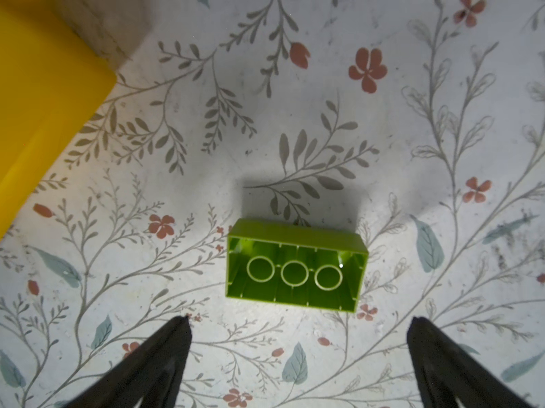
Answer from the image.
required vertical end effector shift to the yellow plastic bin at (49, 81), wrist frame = 9 cm up.
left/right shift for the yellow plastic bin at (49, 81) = 8 cm to the left.
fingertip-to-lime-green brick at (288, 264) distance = 3 cm.
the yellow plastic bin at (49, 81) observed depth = 7 cm.
